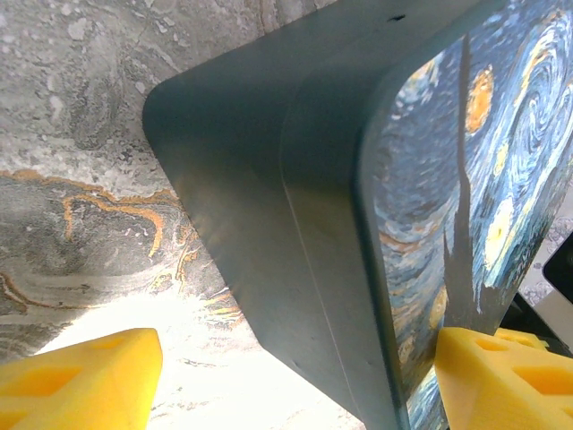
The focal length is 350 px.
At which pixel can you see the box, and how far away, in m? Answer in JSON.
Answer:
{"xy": [295, 224], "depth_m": 0.066}

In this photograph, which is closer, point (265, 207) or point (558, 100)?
point (265, 207)

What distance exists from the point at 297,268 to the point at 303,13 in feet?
0.326

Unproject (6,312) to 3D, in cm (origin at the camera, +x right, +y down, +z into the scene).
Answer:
(-7.0, 2.4, 8.6)

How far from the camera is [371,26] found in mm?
77

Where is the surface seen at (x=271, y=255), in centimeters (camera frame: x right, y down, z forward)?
(-0.5, 1.0, 8.4)

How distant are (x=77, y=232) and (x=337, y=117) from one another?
7.8cm

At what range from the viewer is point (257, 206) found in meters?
0.074

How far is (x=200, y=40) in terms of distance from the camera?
0.103m

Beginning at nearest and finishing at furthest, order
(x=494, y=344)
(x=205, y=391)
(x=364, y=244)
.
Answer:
1. (x=364, y=244)
2. (x=494, y=344)
3. (x=205, y=391)

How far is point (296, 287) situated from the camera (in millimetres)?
83

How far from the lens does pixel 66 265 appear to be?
0.305ft

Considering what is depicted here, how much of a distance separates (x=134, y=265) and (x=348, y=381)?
71 millimetres

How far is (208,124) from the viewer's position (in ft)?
0.242

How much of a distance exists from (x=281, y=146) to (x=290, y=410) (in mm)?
174

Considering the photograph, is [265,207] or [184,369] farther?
[184,369]

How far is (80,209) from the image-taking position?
9.2 cm

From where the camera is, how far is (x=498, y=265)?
11.7cm
